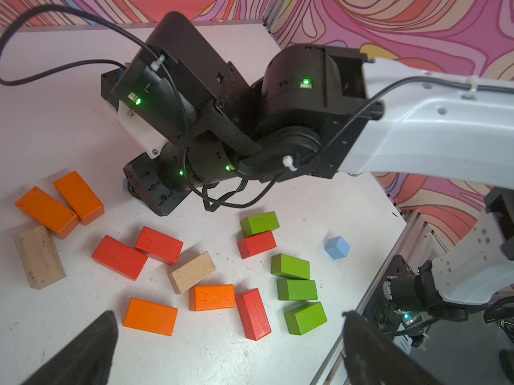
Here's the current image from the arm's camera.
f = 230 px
The plain wooden block located at (34, 243) — real length? (in mm)
63 mm
Can you see whether the plain wooden block located at (34, 243) or the light blue wooden brick located at (337, 247) is farther from the camera?
the light blue wooden brick
